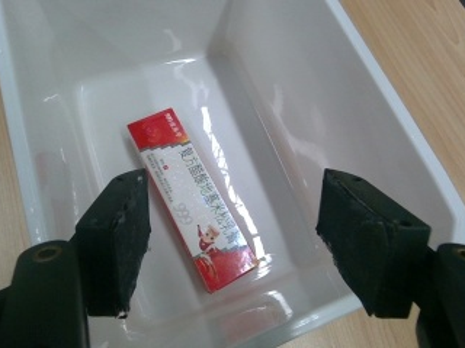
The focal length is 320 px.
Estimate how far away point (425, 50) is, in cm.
34.7
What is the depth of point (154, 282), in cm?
23.5
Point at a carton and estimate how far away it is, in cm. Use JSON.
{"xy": [195, 197], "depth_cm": 23.5}
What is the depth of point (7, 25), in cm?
15.8
